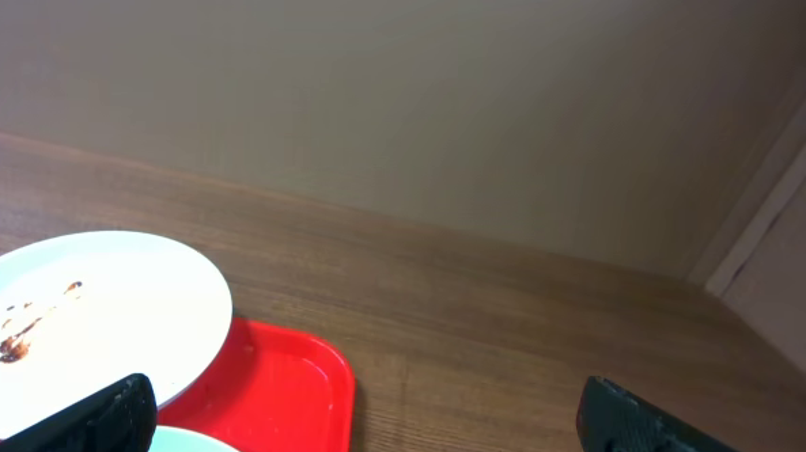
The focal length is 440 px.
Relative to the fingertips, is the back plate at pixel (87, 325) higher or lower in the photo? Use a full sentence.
The back plate at pixel (87, 325) is higher in the photo.
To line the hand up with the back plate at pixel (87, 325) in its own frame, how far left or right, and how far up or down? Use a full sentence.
To center the back plate at pixel (87, 325) on the tool axis, the gripper moves 0.202 metres to the left and 0.119 metres down.
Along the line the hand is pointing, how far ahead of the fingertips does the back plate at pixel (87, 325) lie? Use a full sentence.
The forward offset of the back plate at pixel (87, 325) from the gripper's fingertips along the approach axis is 0.186 metres.
